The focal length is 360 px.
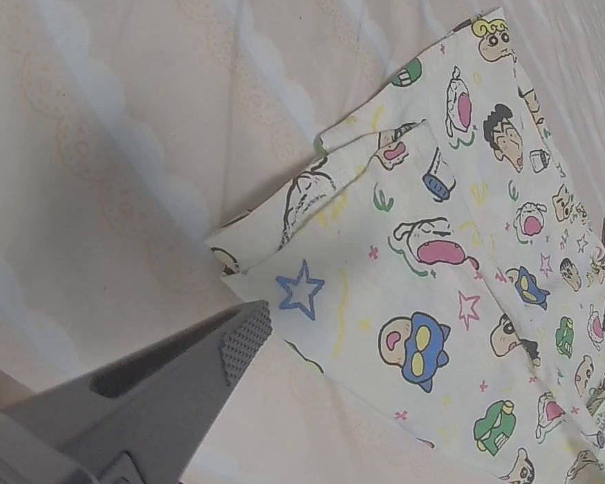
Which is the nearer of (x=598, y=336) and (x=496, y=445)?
(x=496, y=445)

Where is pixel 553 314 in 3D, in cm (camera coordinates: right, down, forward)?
(23.6, 8.7, 30.6)

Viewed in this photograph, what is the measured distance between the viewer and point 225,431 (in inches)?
6.63

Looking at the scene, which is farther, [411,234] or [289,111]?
[411,234]

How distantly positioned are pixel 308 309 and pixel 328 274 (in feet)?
0.060

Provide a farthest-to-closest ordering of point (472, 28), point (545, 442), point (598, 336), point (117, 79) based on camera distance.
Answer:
point (598, 336) > point (545, 442) > point (472, 28) > point (117, 79)

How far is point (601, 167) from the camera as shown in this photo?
40.6 cm

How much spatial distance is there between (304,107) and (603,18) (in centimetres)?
84.9

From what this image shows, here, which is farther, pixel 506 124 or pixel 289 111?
pixel 506 124

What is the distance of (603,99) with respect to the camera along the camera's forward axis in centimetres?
43.7

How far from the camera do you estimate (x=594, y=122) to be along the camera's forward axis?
1.324ft

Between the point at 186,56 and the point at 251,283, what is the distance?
103 mm

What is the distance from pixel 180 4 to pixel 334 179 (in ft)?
0.365

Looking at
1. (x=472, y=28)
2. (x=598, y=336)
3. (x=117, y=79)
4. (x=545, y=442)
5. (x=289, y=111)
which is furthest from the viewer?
(x=598, y=336)

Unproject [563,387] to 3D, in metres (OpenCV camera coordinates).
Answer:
(0.240, 0.166, 0.301)

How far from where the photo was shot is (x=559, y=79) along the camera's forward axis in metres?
0.343

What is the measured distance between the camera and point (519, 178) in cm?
27.6

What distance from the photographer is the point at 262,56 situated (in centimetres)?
17.1

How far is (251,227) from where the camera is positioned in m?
0.156

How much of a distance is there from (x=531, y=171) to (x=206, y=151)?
28.8 centimetres

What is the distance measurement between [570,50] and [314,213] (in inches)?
19.66

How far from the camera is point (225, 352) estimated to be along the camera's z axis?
0.313ft

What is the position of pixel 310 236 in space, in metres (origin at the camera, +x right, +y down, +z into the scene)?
(0.003, -0.002, 0.164)
